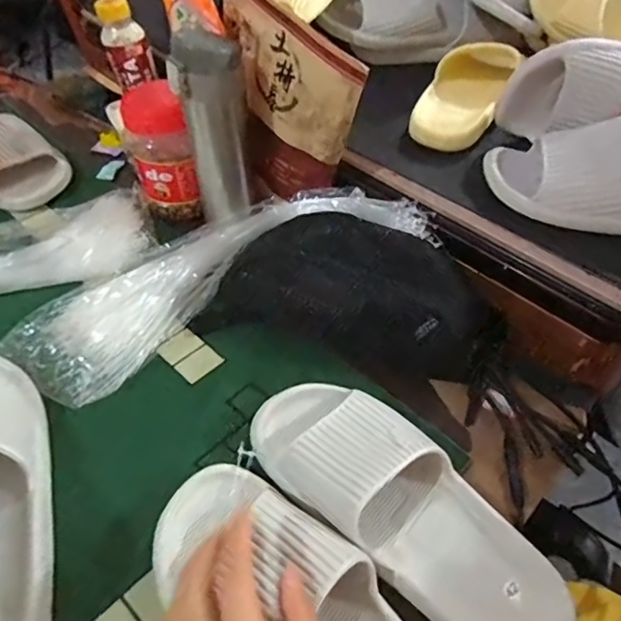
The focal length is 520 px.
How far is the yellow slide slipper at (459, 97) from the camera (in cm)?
61.5
